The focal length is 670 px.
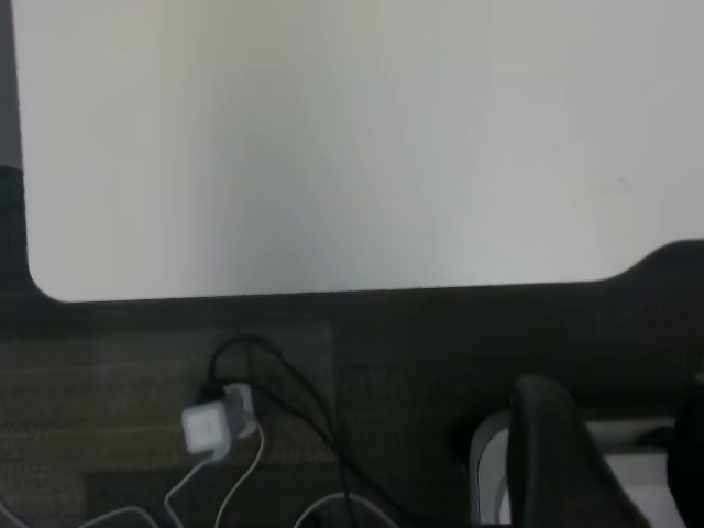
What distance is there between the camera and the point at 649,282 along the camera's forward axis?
49.69 inches

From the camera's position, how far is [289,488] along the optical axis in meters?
1.296

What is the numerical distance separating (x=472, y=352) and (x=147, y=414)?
63.7 cm

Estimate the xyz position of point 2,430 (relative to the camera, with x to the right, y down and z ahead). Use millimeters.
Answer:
(-696, 310, 1329)

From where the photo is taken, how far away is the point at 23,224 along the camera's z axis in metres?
1.321

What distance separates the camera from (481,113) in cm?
46.8

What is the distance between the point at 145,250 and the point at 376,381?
2.810ft

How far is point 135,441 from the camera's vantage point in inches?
51.74

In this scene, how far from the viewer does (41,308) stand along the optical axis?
4.342ft

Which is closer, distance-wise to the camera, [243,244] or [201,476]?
[243,244]

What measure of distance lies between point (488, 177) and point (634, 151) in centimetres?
9.9

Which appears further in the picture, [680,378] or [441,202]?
[680,378]

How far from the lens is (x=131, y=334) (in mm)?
1316

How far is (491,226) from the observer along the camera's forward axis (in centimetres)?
46.8

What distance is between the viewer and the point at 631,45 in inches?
18.19

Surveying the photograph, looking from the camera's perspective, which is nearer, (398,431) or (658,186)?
(658,186)

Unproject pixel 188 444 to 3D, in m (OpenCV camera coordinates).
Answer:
(-0.294, 0.298, 1.167)

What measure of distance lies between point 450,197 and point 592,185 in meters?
0.096

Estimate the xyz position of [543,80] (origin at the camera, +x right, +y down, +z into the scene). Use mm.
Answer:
(126, -131, 465)

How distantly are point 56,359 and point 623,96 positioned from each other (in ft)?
3.901

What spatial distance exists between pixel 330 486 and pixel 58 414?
546mm
